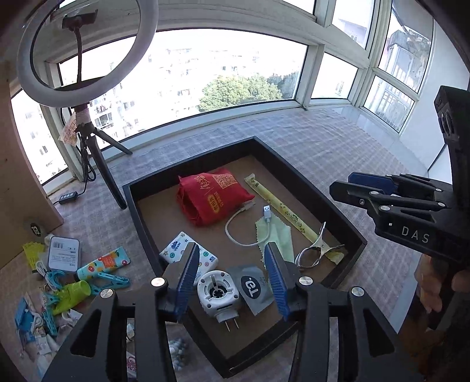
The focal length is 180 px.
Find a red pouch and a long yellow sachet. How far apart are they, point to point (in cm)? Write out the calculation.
Red pouch: pixel (206, 197), depth: about 30.6 cm
Long yellow sachet: pixel (335, 256), depth: about 28.6 cm
Gap in the image plane: about 26.2 cm
Depth gap = 30.6 - 28.6 = 2.0 cm
Straight-line distance = sqrt(gap in the image plane^2 + depth gap^2) = sqrt(26.2^2 + 2.0^2) = 26.3 cm
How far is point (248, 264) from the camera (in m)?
0.274
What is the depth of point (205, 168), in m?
0.389
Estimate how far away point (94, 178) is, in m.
0.301
